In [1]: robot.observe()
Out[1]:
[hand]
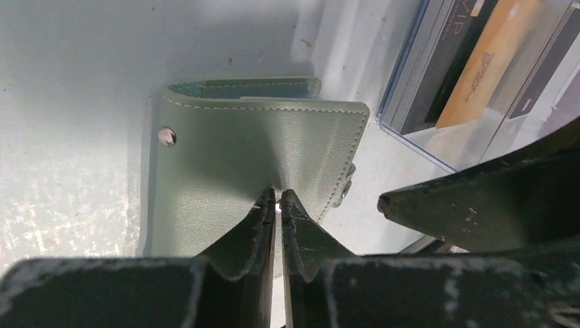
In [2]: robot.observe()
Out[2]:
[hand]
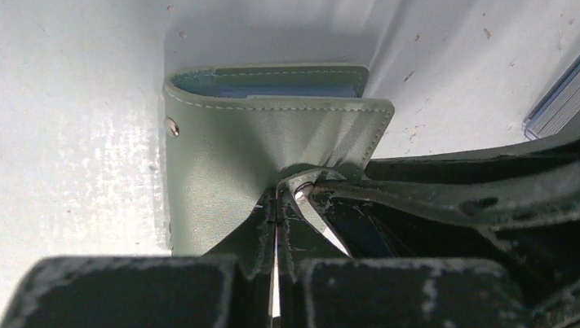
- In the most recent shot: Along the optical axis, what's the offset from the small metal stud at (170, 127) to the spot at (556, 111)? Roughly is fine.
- 7 cm
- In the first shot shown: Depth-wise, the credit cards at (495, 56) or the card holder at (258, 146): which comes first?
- the card holder
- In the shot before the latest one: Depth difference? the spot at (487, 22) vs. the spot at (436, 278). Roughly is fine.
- 16 cm
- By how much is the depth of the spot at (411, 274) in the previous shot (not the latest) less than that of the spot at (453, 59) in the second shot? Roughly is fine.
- 12 cm
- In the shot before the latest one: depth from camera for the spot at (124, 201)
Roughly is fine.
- 13 cm
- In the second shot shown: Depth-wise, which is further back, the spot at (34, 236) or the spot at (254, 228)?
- the spot at (34, 236)
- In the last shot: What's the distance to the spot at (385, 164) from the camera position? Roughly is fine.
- 15 cm
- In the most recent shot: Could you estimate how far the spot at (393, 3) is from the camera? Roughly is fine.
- 12 cm
